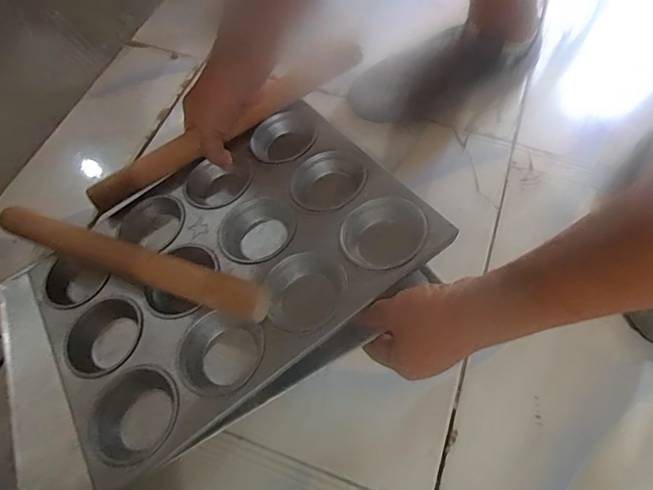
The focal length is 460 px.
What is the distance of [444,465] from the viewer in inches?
15.19

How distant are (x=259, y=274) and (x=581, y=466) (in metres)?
0.313

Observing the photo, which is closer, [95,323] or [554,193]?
[95,323]

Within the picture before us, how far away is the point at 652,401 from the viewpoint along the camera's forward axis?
414mm

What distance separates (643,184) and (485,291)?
0.092m

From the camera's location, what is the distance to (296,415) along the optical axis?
15.73 inches

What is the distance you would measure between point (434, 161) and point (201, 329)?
1.093ft

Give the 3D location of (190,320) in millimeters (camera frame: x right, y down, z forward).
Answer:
(-110, 62, 369)

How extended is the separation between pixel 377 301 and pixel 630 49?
987mm

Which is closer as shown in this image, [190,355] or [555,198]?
[190,355]

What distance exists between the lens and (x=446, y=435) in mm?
397

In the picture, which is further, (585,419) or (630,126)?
(630,126)

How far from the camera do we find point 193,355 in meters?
0.363

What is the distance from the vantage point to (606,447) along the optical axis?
39.3 cm

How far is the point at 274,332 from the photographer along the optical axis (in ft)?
1.135

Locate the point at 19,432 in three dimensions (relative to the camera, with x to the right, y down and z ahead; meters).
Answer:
(-0.256, 0.156, 0.374)

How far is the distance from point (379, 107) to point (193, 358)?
38.1 cm

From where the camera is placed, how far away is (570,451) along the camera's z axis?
39.2 centimetres

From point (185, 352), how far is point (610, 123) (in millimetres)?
1062

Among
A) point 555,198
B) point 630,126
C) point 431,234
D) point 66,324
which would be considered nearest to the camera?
point 431,234

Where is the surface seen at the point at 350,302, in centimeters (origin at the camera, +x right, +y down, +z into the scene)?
(1.8, 4.4, 34.6)

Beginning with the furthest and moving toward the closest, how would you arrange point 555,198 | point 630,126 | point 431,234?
1. point 630,126
2. point 555,198
3. point 431,234

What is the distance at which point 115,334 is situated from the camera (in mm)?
405
